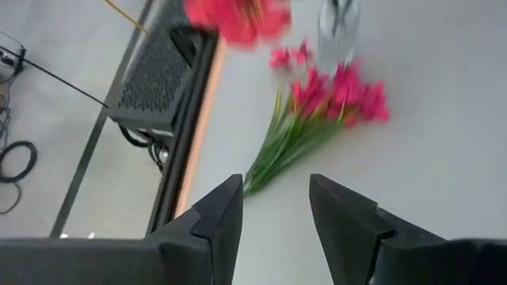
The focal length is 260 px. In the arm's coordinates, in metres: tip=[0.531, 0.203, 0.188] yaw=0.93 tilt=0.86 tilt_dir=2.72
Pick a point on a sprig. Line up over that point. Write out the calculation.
Sprig: at (322, 111)
Spot straight below the gripper: (308, 242)
Offset right in the picture ≈ 0.030 m
Offset up in the picture ≈ 0.136 m
Picture right, in the arm's axes = (cos(yaw), sin(yaw)) = (cos(0.93), sin(0.93)) = (0.598, 0.802)
Picture up, in the arm's axes = (-sin(yaw), cos(yaw)) = (-0.802, 0.598)
Move = offset right * picture right + offset up * picture up = 0.030 * (0.598, 0.802) + 0.136 * (-0.802, 0.598) = (-0.091, 0.105) m
New position = tip + move = (0.531, 0.203) + (-0.091, 0.105) = (0.440, 0.308) m
Length of the move = sqrt((-0.091)^2 + 0.105^2) = 0.139 m
Lined up before the move (within 0.02 m)? 0.139 >= 0.02, so no
